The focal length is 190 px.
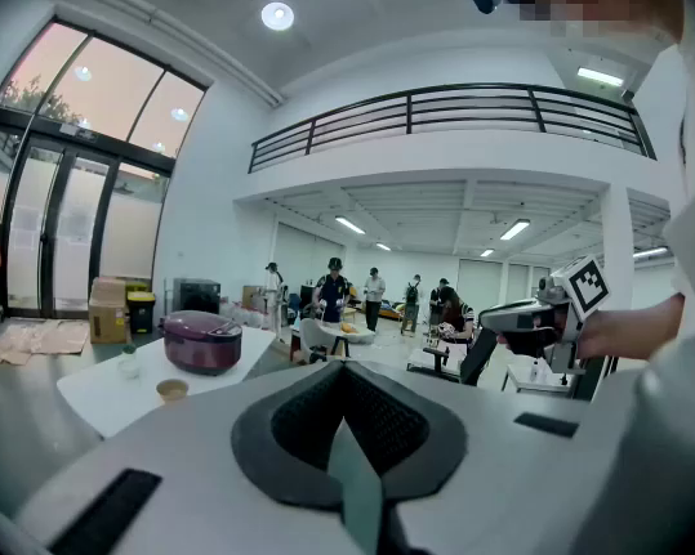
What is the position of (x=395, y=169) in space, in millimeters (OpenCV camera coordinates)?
(556, -1251, 2021)

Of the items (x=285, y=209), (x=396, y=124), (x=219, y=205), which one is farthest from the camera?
(x=285, y=209)

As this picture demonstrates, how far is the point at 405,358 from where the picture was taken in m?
3.722

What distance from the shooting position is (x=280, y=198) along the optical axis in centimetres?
456.9

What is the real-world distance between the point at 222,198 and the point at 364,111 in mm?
3453

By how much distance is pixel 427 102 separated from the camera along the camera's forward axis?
1.986 metres

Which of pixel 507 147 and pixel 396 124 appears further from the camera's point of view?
pixel 396 124

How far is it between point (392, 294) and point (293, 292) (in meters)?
3.152

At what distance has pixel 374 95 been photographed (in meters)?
2.441

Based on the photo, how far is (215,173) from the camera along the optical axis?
136.53 inches

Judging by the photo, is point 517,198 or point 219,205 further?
point 219,205

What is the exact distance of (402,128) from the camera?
7.285 ft

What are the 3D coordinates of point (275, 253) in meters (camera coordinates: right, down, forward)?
(-2.063, -0.692, 5.302)

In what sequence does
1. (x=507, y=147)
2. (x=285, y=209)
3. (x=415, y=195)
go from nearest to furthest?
(x=507, y=147) → (x=415, y=195) → (x=285, y=209)

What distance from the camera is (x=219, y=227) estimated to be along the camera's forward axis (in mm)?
3790

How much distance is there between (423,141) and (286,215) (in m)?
4.488

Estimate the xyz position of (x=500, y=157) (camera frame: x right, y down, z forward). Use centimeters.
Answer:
(155.3, -119.0, 145.1)

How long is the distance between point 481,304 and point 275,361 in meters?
5.639

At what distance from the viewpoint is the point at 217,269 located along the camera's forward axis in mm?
3861

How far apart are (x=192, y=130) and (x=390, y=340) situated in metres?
6.722

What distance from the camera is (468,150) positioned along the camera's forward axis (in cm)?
161.1

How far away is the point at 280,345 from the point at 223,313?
1.371m

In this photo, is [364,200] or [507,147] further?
[364,200]
